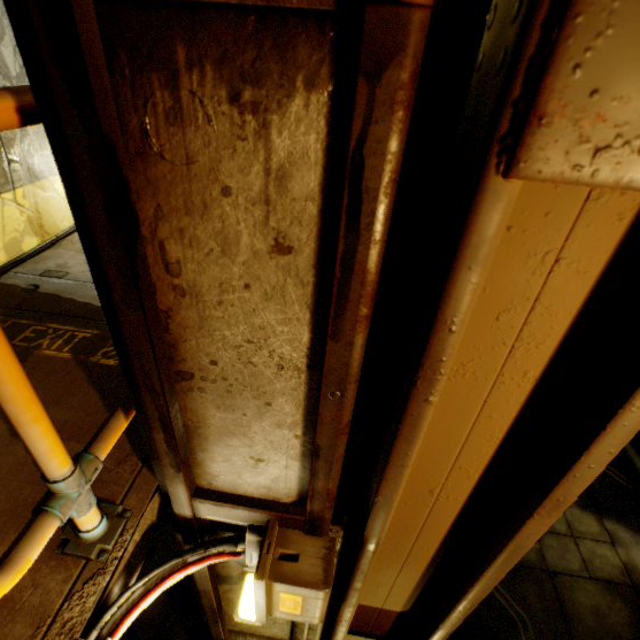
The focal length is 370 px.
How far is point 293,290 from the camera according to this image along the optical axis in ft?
2.67

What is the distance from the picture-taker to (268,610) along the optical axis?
134 centimetres

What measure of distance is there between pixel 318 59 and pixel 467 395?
2.89ft

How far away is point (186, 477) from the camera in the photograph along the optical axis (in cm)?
122

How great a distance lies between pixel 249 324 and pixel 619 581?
9581 millimetres

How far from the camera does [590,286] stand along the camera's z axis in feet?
2.71

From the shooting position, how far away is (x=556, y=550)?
23.7 ft

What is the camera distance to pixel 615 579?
22.6 ft

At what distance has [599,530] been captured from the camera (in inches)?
301

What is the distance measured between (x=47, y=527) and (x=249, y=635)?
1.96m

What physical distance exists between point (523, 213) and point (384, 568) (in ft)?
5.54

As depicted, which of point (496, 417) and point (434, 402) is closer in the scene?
point (434, 402)

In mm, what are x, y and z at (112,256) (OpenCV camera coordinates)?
(-432, -130, 750)

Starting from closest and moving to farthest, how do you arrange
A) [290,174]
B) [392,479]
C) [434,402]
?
[290,174] < [434,402] < [392,479]

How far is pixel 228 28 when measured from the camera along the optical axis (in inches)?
22.3

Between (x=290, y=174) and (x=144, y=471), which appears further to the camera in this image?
(x=144, y=471)

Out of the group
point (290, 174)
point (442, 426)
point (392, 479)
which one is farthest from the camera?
point (442, 426)

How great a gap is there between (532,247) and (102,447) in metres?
1.40

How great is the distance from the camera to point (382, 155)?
59cm

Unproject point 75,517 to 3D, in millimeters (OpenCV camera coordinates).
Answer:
(-795, 641, 1155)

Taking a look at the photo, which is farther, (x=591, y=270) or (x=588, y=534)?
(x=588, y=534)

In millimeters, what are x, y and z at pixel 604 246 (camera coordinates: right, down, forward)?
(581, -149, 773)

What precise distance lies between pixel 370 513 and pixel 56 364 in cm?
183
